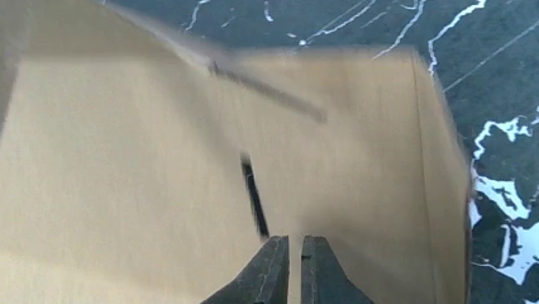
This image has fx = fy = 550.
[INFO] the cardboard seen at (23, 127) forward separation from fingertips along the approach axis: 0.091 m
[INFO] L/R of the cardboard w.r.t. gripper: Left
